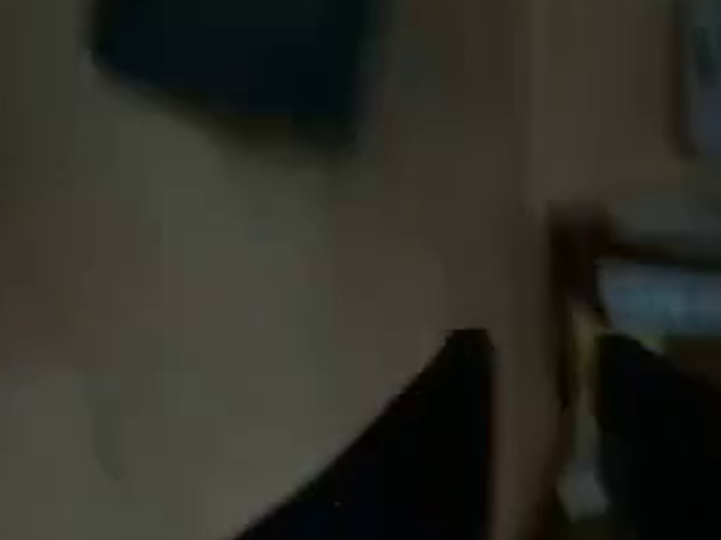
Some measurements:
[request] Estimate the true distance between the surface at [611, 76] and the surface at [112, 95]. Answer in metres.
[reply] 0.105 meters.
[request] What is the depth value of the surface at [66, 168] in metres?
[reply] 0.186 meters.
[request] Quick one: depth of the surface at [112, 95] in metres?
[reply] 0.185 meters.
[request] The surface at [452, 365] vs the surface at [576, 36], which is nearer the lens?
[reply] The surface at [452, 365].
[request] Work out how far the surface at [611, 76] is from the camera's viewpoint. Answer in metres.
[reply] 0.185 meters.
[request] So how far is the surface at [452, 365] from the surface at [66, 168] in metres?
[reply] 0.119 meters.
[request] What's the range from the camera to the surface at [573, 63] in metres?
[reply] 0.185 meters.
